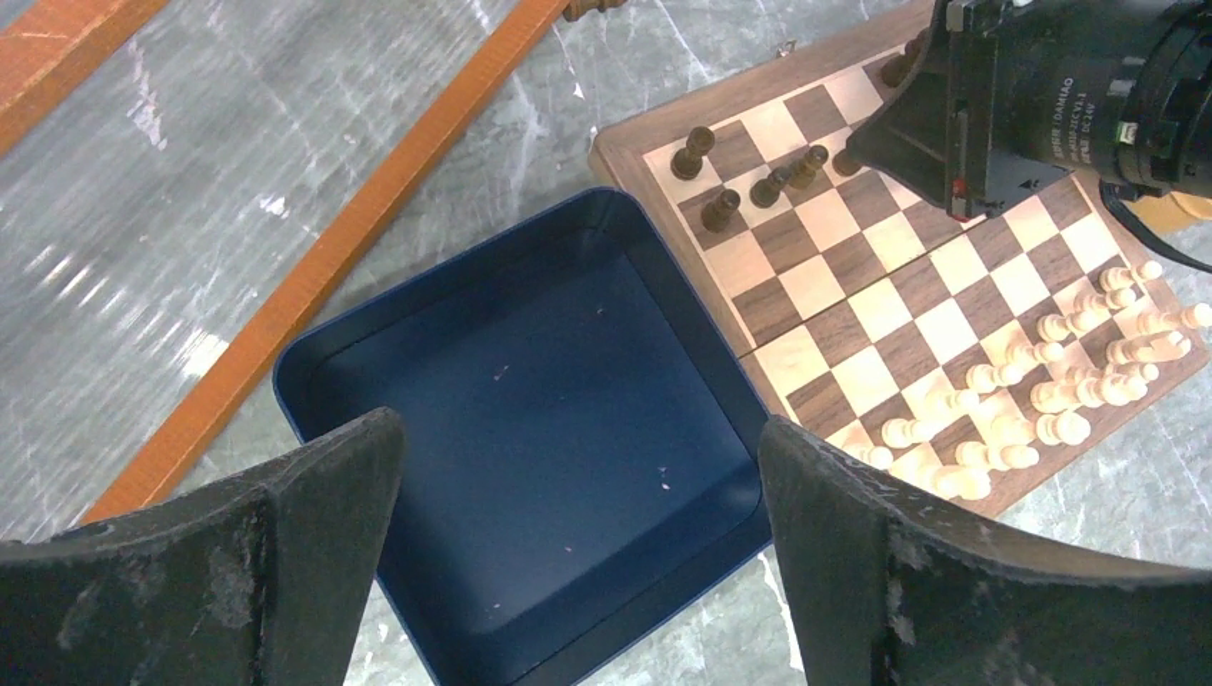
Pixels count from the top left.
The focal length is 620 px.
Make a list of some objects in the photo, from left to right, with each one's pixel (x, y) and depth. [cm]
1. dark blue tray: [583, 435]; 32.8 cm
2. dark brown chess piece: [686, 163]; 33.4 cm
3. dark brown chess piece: [716, 216]; 32.6 cm
4. dark brown chess piece: [766, 190]; 33.8 cm
5. dark brown chess piece: [805, 169]; 33.8 cm
6. wooden chessboard: [846, 302]; 34.3 cm
7. light wooden chess piece: [899, 433]; 32.5 cm
8. light wooden chess piece: [941, 403]; 33.1 cm
9. light wooden chess piece: [981, 378]; 33.9 cm
10. light wooden chess piece: [1006, 458]; 31.0 cm
11. light wooden chess piece: [1006, 429]; 33.4 cm
12. light wooden chess piece: [1026, 356]; 34.3 cm
13. light wooden chess piece: [1055, 327]; 35.5 cm
14. light wooden chess piece: [1068, 428]; 30.2 cm
15. light wooden chess piece: [1115, 277]; 36.8 cm
16. light wooden chess piece: [1116, 299]; 36.6 cm
17. light wooden chess piece: [1172, 345]; 33.2 cm
18. light wooden chess piece: [1195, 316]; 34.4 cm

